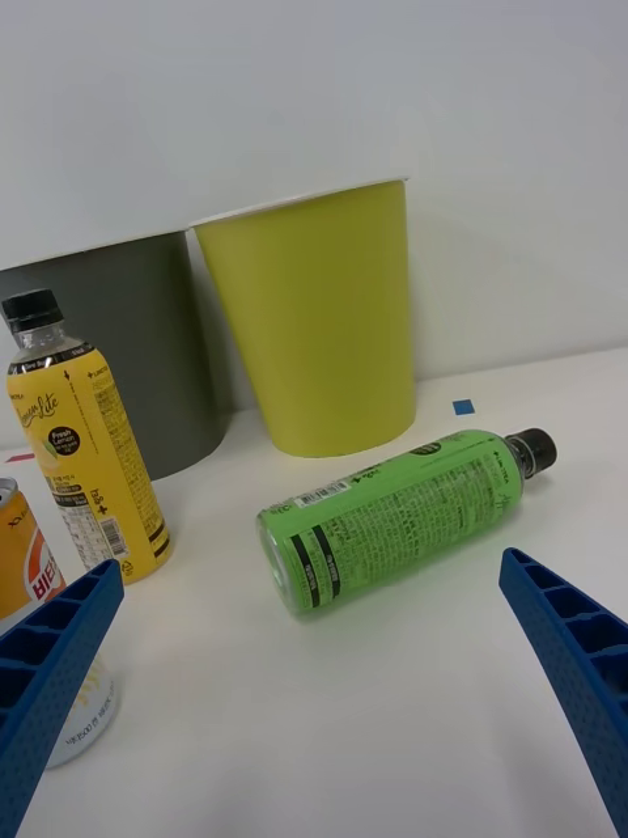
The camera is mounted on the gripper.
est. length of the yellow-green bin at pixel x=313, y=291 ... 23.0 cm.
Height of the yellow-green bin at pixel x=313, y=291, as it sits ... 22.3 cm.
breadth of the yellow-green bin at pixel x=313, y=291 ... 16.1 cm.
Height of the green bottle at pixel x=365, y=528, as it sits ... 6.6 cm.
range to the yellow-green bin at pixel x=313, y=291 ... 42.3 cm.
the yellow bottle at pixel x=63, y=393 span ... 20.6 cm.
